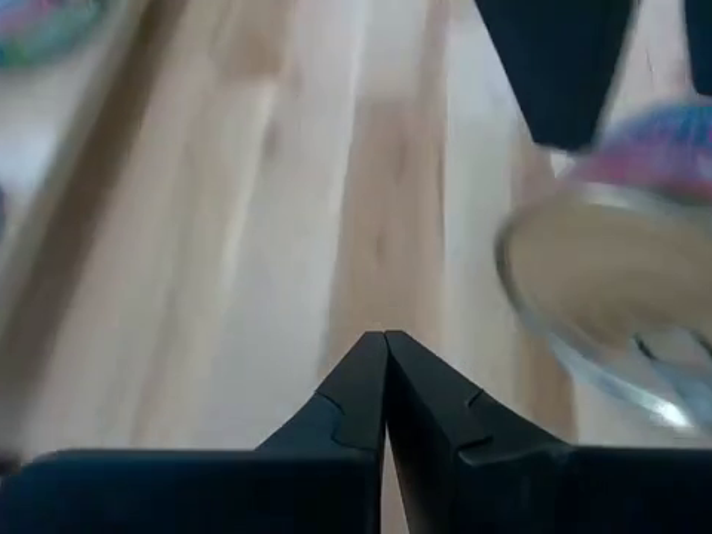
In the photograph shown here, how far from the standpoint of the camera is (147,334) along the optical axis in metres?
0.196

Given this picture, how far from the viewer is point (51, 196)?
0.635 ft

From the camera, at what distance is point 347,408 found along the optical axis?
68mm

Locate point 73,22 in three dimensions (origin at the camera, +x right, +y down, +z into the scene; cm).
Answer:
(-12.9, -11.1, 21.5)

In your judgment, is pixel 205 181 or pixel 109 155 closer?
pixel 205 181

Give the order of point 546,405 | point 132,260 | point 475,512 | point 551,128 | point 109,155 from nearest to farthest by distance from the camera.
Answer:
point 475,512
point 551,128
point 546,405
point 132,260
point 109,155

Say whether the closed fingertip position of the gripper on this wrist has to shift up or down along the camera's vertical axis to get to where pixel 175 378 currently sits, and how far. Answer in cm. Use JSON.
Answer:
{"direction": "down", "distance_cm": 2.4}

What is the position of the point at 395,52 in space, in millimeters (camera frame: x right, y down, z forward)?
(20, -111, 249)

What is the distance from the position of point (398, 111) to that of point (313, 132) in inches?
1.64

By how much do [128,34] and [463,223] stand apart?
0.194 metres

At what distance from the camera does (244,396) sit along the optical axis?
177 millimetres

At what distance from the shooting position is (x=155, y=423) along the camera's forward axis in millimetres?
178

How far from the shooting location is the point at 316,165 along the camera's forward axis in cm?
22.3

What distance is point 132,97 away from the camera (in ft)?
0.883

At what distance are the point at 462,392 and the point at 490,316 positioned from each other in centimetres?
10.7

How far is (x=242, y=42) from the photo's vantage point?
0.275 metres

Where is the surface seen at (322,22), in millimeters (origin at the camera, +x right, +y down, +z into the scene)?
(-19, -137, 270)

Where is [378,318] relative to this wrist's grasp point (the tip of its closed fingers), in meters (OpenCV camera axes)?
(0.001, -0.001, 0.073)

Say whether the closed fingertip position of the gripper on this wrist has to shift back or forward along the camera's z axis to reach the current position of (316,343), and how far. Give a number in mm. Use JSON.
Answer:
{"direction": "forward", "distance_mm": 73}

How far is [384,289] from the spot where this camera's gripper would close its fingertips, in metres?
0.079

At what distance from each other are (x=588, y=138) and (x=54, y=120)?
21.2 centimetres

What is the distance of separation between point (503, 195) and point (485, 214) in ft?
0.039

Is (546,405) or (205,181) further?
(205,181)

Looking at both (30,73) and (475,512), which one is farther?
(30,73)

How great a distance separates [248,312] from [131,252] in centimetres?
6.9

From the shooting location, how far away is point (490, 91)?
22.6 cm

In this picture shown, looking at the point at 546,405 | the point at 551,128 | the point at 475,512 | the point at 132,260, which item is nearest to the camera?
the point at 475,512
